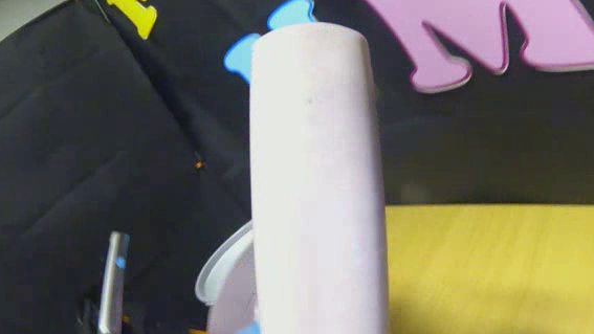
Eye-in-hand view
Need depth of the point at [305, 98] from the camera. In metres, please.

~0.093 m.

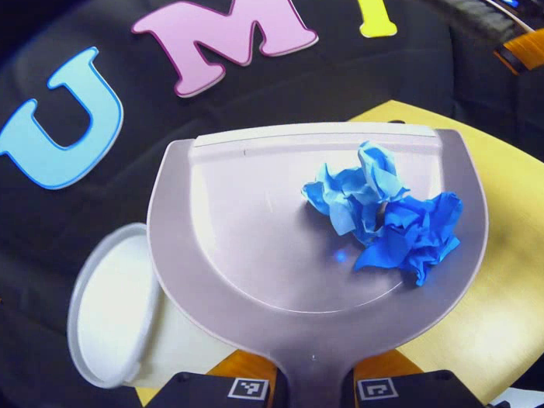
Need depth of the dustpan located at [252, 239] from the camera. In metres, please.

~0.148 m.

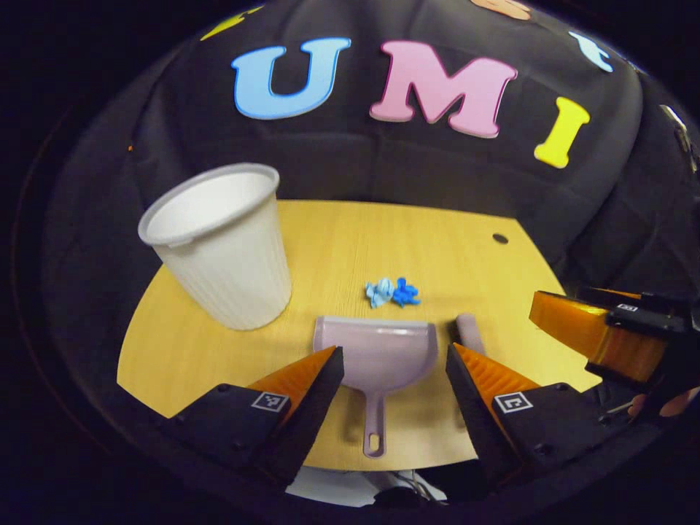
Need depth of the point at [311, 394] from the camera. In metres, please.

~0.097 m.

